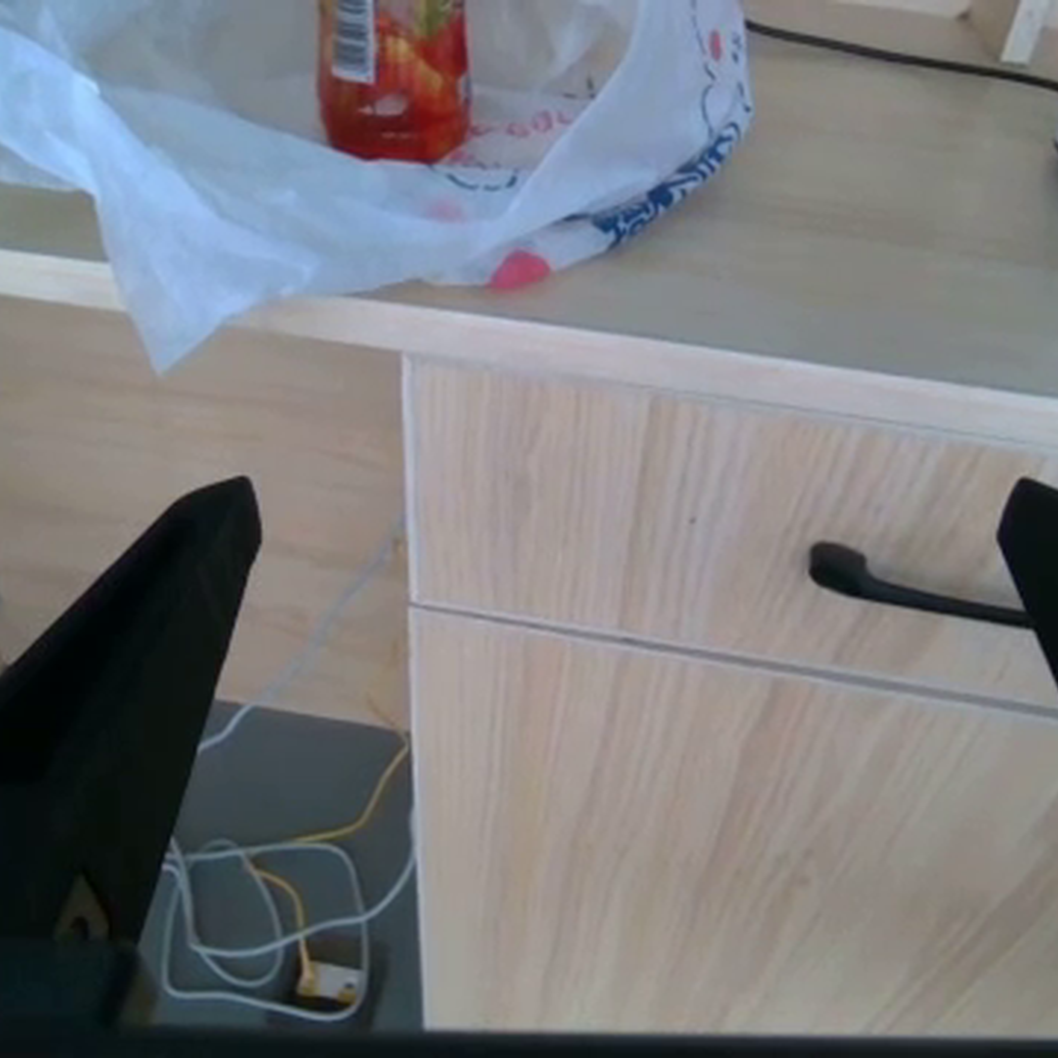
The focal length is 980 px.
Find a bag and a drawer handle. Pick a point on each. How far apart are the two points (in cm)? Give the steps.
Bag: at (133, 101), depth ≈ 29.1 cm
Drawer handle: at (839, 562), depth ≈ 37.8 cm
Gap in the image plane ≈ 27.4 cm
Depth gap = 37.8 − 29.1 = 8.7 cm
Straight-line distance = √(gap in the image plane² + depth gap²) = √(27.4² + 8.7²) = 28.7 cm
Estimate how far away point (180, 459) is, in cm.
106.0
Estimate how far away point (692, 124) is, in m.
0.408
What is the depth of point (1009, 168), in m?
0.482
